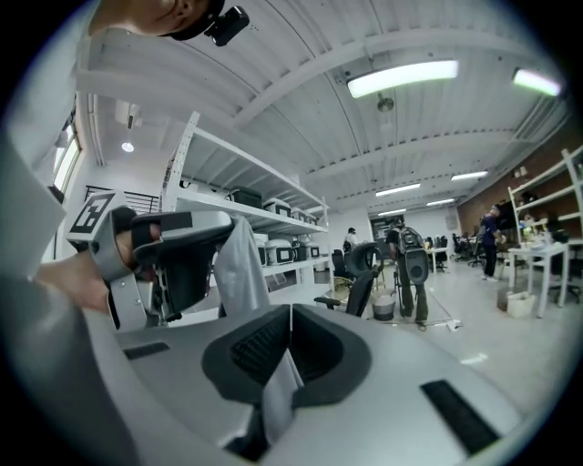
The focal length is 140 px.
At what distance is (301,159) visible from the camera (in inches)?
98.65

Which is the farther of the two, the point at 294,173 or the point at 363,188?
the point at 363,188

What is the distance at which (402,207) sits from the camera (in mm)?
4445

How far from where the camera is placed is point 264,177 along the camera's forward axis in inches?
47.98

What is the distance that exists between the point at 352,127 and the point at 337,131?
9.21 inches

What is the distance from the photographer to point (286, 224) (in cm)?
133.9

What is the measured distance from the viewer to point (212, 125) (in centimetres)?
124.6

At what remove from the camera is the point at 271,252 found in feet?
4.098

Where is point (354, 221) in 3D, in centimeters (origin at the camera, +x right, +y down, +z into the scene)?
(241.3, -51.9, 503.0)

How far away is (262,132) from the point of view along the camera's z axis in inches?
68.64

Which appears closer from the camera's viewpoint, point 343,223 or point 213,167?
point 213,167

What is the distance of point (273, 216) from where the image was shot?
3.579 feet

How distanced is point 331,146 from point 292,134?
738 mm

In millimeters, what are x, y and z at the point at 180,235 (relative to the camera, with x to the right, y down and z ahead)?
(-105, 0, 108)

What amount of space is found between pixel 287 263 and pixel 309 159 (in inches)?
84.83

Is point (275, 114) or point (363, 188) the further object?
point (363, 188)

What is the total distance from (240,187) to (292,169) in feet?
6.540

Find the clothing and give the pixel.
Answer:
(276, 396)
